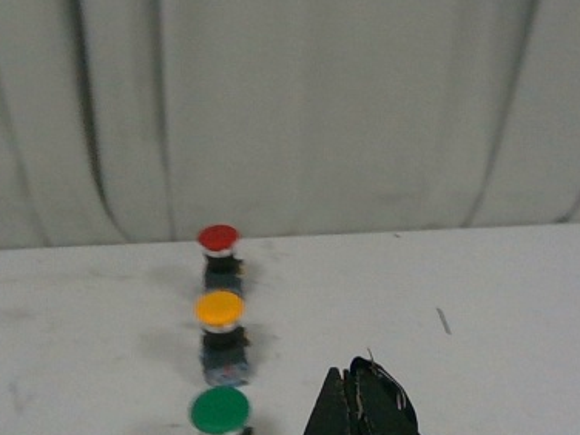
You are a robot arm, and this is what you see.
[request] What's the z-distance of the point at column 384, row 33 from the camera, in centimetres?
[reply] 55.9 centimetres.
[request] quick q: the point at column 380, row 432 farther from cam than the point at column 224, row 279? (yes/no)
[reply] No.
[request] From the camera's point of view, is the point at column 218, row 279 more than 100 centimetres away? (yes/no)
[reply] No.
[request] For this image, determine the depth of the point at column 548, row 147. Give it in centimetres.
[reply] 63.3 centimetres.
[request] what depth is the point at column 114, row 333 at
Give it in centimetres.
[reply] 55.2 centimetres.
